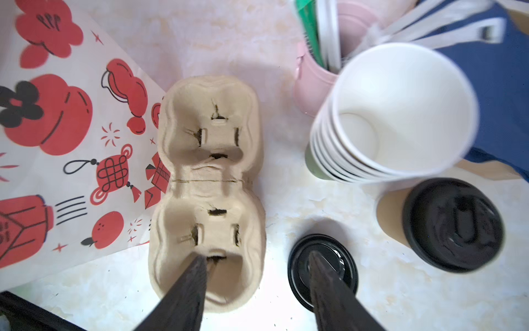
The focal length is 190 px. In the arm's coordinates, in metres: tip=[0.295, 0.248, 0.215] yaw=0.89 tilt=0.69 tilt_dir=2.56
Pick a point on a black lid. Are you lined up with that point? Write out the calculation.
Black lid: at (452, 225)
Spot straight below the gripper: (266, 237)
Gap right in the picture ≈ 0.182 m
Gap up in the picture ≈ 0.010 m
Picture right, in the arm's axes = (cos(yaw), sin(yaw)) = (cos(0.89), sin(0.89)) = (0.629, 0.777)
Picture up, in the arm's axes = (-sin(yaw), cos(yaw)) = (-0.777, 0.629)
Move = gap right × picture right + gap up × picture up = 0.182 × (0.629, 0.777) + 0.010 × (-0.777, 0.629) = (0.107, 0.148) m
Goal = tip + move = (0.295, 0.248) + (0.107, 0.148) = (0.402, 0.396) m
Distance to move = √(0.107² + 0.148²) = 0.183 m
Lined up (within 0.02 m)? 0.183 ≥ 0.02, so no
